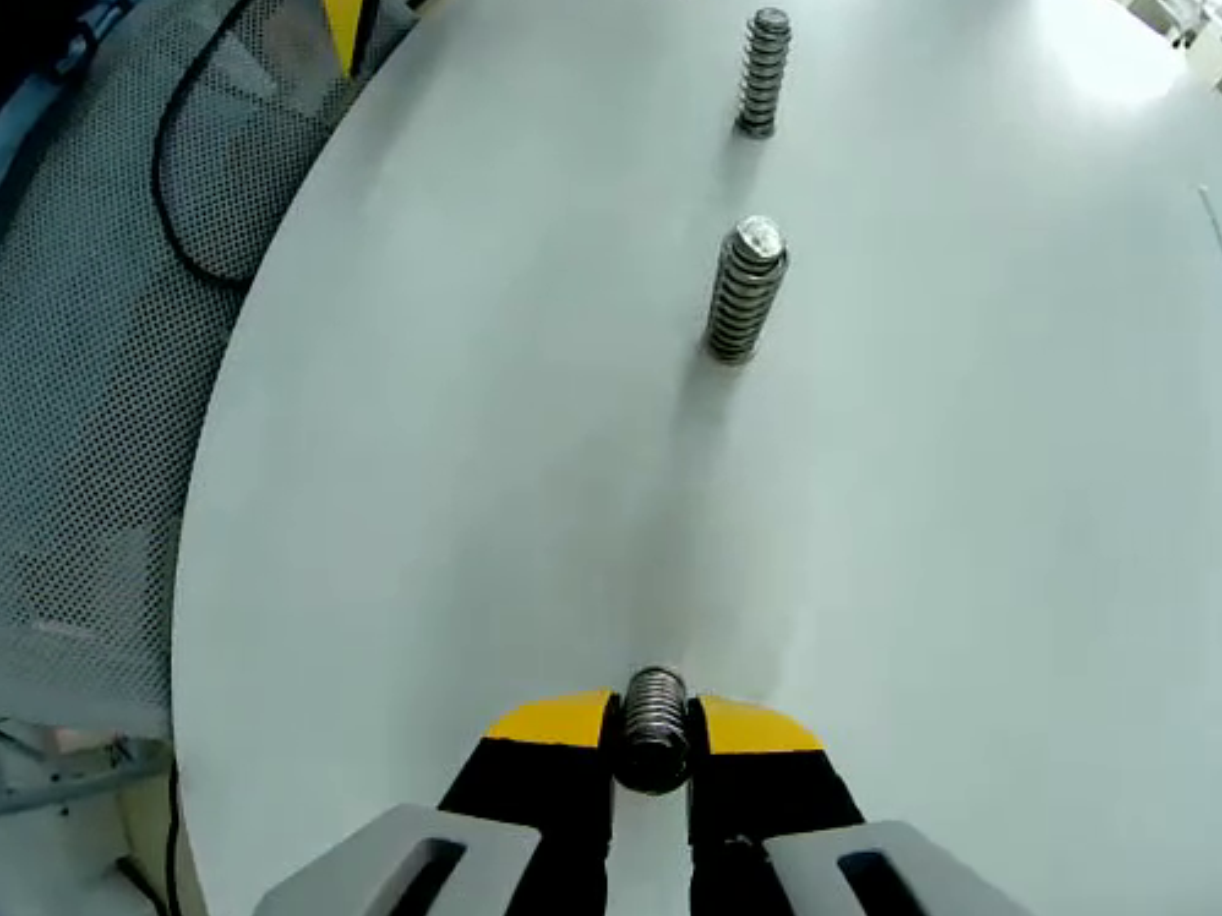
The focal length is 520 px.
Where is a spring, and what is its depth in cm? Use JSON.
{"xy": [755, 258], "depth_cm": 10.4}
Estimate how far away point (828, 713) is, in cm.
13.6
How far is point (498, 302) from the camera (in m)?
0.169
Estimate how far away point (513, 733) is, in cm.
8.4
